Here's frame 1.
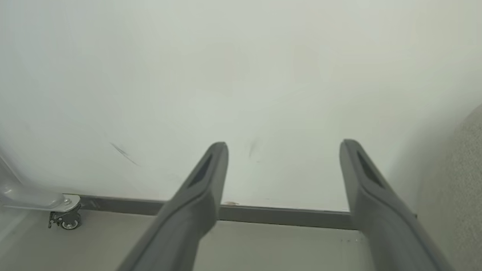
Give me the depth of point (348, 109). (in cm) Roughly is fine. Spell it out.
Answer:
Thirty-seven centimetres.
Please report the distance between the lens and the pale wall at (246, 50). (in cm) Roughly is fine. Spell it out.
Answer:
Thirty-seven centimetres.
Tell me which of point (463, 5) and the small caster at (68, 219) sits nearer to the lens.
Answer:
Point (463, 5).
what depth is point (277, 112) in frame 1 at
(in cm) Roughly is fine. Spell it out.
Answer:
Forty-one centimetres.
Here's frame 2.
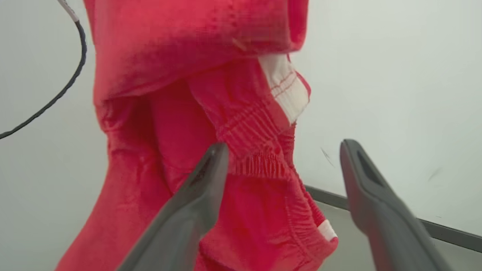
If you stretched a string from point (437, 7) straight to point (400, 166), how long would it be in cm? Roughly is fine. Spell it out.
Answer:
Thirty-one centimetres.
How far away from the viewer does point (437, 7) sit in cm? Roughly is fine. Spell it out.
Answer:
Forty-three centimetres.
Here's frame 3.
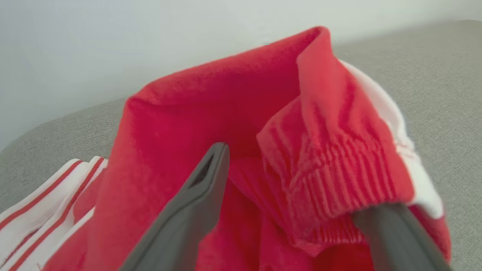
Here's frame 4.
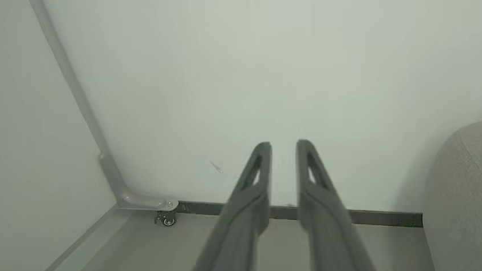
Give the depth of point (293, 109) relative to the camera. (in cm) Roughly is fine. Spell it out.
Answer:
Sixty-two centimetres.
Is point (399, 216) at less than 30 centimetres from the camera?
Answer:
Nope.
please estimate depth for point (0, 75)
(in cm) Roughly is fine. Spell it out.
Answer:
Sixty-three centimetres.
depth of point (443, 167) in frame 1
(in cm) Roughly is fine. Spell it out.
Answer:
Twenty-eight centimetres.
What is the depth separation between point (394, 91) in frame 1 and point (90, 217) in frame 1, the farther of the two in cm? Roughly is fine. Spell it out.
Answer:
Thirty-three centimetres.
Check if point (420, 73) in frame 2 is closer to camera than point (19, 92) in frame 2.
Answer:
Yep.
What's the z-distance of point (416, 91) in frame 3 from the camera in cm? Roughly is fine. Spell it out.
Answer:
Thirty-eight centimetres.
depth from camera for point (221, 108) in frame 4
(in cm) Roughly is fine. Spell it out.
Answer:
Sixty-nine centimetres.
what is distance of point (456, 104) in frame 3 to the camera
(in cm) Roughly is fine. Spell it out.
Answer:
Thirty-six centimetres.
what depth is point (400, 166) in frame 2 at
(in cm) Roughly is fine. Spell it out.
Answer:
Fifty-eight centimetres.
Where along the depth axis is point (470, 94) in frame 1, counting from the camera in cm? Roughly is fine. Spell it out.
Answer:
Thirty-one centimetres.
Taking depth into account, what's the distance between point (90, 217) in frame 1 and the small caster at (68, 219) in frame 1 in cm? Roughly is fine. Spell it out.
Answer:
Four centimetres.
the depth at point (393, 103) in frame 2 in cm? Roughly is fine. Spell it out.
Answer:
Fifty-four centimetres.
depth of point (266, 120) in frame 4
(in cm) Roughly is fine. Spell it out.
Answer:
Sixty-six centimetres.
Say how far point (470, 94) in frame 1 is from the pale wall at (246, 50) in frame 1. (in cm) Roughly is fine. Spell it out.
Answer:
Twenty-eight centimetres.
